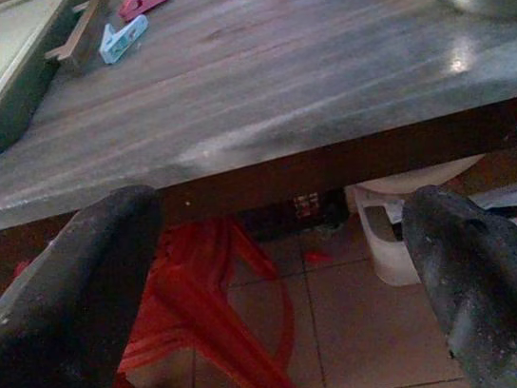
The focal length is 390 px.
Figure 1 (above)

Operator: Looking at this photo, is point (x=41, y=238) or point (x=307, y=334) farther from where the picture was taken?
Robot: point (x=307, y=334)
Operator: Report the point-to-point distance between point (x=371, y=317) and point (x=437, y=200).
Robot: about 80.4 cm
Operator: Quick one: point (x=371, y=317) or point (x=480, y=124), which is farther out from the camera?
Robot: point (x=371, y=317)
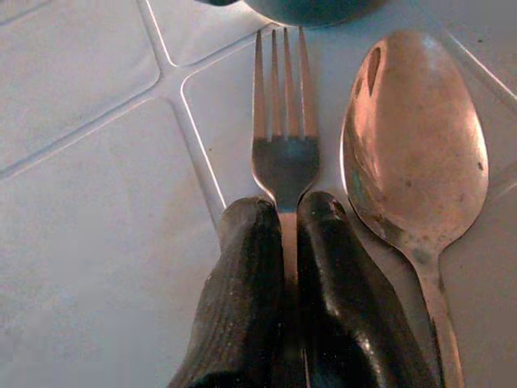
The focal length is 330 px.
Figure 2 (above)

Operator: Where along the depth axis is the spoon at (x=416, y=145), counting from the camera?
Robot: about 10.0 cm
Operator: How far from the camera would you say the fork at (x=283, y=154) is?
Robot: about 10.7 cm
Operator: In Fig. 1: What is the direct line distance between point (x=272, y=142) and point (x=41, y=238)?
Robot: about 14.8 cm
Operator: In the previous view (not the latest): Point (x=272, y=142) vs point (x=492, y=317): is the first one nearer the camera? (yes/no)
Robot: no
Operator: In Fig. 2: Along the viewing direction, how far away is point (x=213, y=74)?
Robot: about 13.1 cm
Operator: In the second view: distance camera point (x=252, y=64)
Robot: about 12.8 cm
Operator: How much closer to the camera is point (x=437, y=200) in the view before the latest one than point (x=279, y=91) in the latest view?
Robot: 2.8 cm
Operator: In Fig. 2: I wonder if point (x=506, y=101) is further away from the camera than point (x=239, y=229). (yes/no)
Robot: yes
